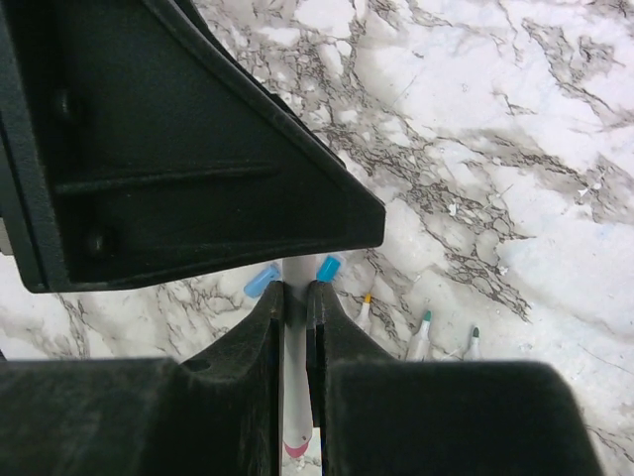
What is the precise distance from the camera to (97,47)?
0.08m

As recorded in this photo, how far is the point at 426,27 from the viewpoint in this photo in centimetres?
30.9

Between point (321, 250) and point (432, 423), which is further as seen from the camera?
point (321, 250)

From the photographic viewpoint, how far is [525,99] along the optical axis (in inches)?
11.11

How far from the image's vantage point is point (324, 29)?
0.33m

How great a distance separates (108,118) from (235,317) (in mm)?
257

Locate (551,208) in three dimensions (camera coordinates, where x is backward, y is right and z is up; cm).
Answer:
(-26.9, 16.2, 2.2)

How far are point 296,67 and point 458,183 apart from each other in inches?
6.68

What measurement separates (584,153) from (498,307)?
12.3 cm

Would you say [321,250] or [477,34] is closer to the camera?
[321,250]

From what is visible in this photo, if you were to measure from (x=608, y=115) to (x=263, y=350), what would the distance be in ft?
0.99

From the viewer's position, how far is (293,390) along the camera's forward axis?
15.6cm

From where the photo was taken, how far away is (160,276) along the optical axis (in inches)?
3.65

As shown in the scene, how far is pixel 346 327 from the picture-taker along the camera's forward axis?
0.316ft

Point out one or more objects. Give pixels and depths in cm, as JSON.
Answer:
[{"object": "white pen", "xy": [296, 397], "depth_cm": 15.7}]

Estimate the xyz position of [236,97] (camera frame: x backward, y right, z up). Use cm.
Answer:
(-8.9, -1.9, 3.3)

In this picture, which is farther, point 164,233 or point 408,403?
point 164,233

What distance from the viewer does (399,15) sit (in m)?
0.32
